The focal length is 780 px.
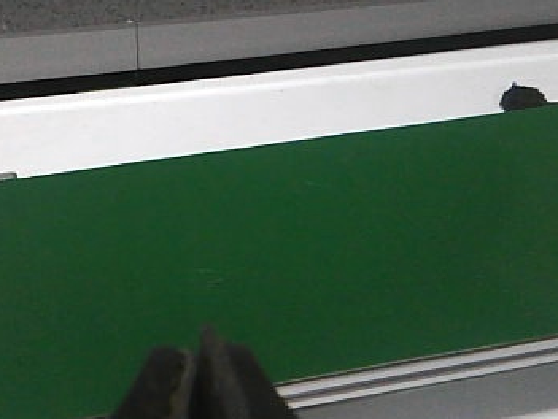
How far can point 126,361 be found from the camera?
0.332 meters

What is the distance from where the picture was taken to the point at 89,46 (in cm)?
54.1

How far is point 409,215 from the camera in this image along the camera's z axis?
406mm

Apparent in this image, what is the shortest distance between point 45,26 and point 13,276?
0.734 feet

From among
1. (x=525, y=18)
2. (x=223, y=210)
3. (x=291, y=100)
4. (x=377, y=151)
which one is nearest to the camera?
(x=223, y=210)

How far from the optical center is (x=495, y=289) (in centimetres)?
37.8

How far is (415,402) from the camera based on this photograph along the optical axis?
1.338 feet

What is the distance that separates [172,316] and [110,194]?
0.279 feet

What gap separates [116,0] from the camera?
1.690ft

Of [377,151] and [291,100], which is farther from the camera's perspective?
[291,100]

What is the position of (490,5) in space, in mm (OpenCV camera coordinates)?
(158, -154, 615)

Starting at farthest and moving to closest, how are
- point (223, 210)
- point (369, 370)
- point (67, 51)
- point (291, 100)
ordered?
1. point (291, 100)
2. point (67, 51)
3. point (223, 210)
4. point (369, 370)

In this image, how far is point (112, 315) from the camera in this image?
34.8 cm

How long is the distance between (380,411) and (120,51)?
310mm

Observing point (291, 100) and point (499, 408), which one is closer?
point (499, 408)

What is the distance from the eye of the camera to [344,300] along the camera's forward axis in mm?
366

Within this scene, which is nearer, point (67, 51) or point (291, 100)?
point (67, 51)

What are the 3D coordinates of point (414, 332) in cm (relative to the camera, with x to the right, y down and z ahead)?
(6.0, 5.5, 35.7)

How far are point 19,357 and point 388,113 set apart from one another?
1.104 ft

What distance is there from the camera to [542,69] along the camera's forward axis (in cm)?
62.0

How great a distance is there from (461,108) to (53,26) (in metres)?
0.294

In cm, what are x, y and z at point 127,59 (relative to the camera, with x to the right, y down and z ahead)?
(-10.9, -10.9, 55.8)

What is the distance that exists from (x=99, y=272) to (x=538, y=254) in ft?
0.696
